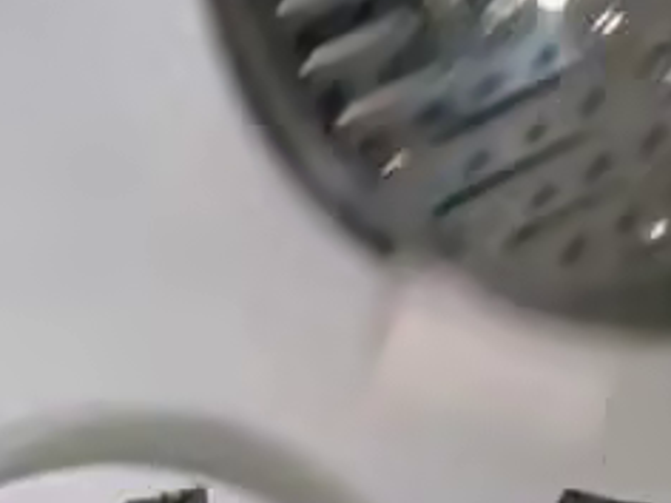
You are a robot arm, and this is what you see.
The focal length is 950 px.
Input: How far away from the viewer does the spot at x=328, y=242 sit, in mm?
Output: The depth is 489 millimeters.
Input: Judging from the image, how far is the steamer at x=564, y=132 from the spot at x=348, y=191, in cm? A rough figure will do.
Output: I'd say 8 centimeters.
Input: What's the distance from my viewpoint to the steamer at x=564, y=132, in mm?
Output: It's 352 millimeters away.
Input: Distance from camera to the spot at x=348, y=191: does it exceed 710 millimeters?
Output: no
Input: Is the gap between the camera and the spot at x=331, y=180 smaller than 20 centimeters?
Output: no
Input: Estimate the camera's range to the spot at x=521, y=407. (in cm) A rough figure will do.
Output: I'd estimate 50 centimeters.
